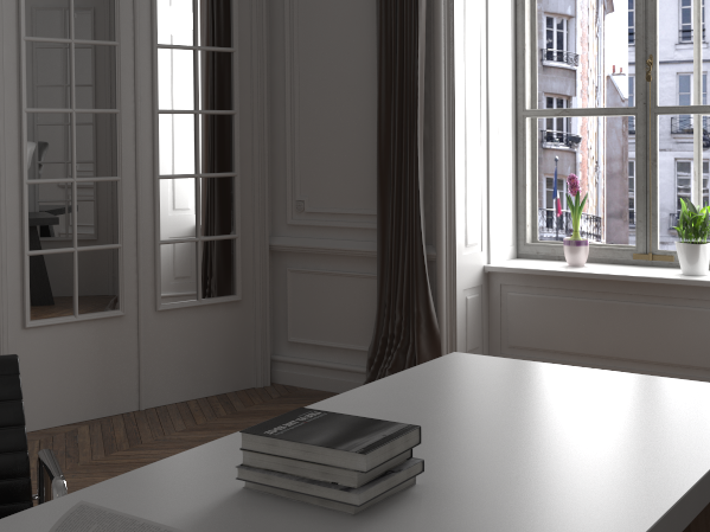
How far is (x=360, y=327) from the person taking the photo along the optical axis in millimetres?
5589

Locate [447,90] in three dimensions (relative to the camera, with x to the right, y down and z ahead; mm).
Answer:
(458, -867, 5130)

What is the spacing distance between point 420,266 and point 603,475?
3295 millimetres

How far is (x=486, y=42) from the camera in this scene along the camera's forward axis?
5.38 meters

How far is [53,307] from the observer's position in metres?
5.00

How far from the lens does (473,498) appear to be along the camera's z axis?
1.83 metres

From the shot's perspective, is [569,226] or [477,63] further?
[569,226]

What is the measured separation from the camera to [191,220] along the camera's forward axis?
5.46 metres

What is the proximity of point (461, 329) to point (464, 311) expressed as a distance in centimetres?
10

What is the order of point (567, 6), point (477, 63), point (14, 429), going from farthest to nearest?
point (567, 6) → point (477, 63) → point (14, 429)

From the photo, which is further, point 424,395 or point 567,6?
point 567,6

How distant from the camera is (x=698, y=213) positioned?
16.2 feet

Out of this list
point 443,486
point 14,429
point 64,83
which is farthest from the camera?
point 64,83

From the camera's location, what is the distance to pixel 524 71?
5.62 metres

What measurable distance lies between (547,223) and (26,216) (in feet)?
15.6

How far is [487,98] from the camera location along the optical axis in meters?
5.42

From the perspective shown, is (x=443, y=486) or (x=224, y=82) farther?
(x=224, y=82)

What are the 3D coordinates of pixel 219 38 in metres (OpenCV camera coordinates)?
(-0.72, -1.20, 5.46)

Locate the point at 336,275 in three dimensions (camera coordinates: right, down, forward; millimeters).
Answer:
(-102, 47, 5636)

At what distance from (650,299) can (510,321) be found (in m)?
0.75

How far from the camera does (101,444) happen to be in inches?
188

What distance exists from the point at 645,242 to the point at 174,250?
7.90ft

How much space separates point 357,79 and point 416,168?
2.08ft
